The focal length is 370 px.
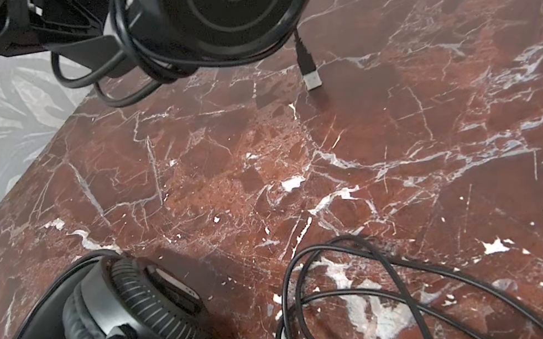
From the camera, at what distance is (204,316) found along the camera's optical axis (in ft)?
0.811

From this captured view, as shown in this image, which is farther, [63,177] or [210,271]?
[63,177]

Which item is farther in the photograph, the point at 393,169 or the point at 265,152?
the point at 265,152

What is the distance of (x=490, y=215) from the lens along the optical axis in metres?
0.238

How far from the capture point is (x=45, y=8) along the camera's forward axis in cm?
28.4

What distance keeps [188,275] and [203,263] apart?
1.6cm

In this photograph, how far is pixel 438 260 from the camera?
0.235 meters

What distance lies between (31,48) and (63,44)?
25 mm

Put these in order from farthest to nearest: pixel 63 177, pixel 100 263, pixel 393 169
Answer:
pixel 63 177, pixel 393 169, pixel 100 263

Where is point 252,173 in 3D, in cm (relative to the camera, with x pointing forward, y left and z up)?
(36.1, 2.0, -0.5)

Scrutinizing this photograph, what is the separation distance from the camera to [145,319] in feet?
0.660

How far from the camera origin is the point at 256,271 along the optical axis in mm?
290

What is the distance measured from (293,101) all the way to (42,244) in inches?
14.11

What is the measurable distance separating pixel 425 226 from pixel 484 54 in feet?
0.515

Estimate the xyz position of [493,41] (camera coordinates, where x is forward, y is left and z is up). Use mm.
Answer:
(325, -182, 97)

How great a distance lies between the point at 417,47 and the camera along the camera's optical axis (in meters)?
0.362

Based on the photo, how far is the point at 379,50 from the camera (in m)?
0.386

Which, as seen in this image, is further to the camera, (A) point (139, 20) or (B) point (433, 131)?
(B) point (433, 131)

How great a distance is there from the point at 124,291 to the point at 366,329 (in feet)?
0.484

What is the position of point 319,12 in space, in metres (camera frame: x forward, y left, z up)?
(0.487, -0.059, 0.183)

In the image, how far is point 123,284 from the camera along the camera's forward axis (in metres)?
0.212

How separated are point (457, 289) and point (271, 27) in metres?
0.173

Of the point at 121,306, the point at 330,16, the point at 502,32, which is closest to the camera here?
the point at 121,306
